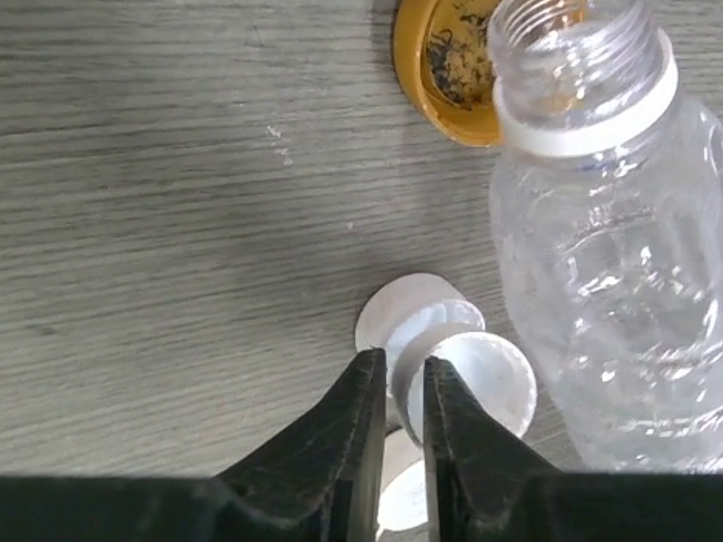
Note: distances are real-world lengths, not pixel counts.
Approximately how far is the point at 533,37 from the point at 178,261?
3.27 inches

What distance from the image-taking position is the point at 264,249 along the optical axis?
14.5 cm

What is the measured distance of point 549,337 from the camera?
0.163m

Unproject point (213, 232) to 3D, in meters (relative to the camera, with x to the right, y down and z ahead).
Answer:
(-0.029, -0.008, 0.137)

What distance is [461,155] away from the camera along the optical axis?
15.5 centimetres

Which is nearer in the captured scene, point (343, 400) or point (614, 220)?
point (343, 400)

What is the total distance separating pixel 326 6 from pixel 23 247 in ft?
0.227

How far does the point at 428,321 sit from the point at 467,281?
0.025 m

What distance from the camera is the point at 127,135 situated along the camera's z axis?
12.0cm

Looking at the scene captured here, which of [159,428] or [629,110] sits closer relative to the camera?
[629,110]

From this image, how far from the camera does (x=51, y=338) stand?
134 millimetres

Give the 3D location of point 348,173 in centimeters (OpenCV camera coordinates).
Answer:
(-0.3, -2.1, 14.4)

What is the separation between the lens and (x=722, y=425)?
17.3 centimetres

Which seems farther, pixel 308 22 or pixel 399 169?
pixel 399 169

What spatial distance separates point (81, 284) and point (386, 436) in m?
0.105

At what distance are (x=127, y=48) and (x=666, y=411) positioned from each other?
15.1 cm

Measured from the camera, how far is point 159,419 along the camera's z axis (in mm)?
156

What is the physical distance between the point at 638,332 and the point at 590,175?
44 millimetres

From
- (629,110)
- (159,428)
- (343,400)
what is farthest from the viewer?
(159,428)

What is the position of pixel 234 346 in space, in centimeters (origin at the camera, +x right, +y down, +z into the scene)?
(-2.9, 1.7, 15.5)

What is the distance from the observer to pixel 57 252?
0.413 ft

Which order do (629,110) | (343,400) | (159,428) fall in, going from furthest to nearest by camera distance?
1. (159,428)
2. (629,110)
3. (343,400)

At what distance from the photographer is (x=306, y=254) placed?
150mm
